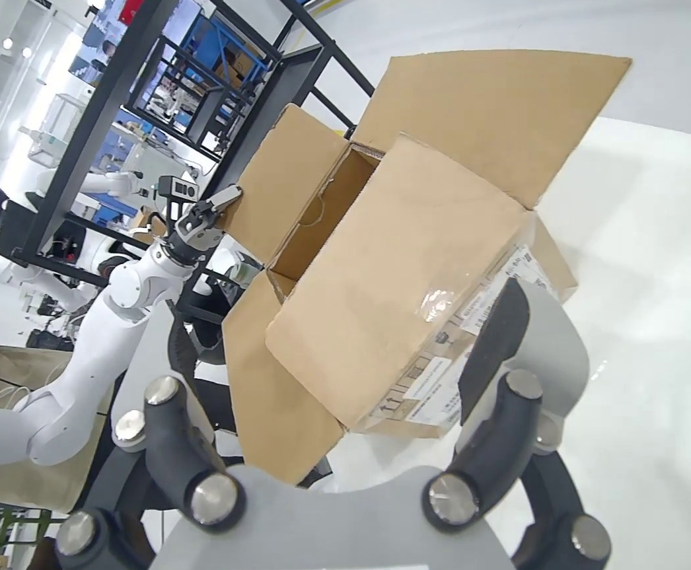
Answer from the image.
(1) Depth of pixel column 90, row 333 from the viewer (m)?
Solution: Depth: 0.508m.
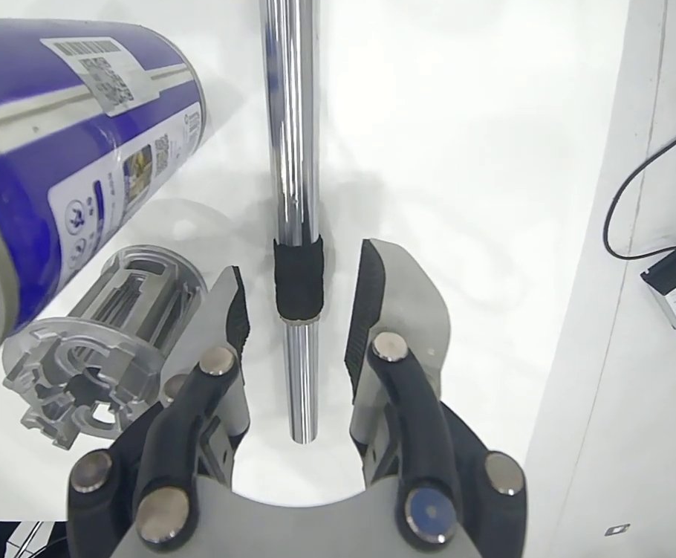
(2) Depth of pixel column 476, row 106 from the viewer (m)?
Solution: Depth: 0.114m.
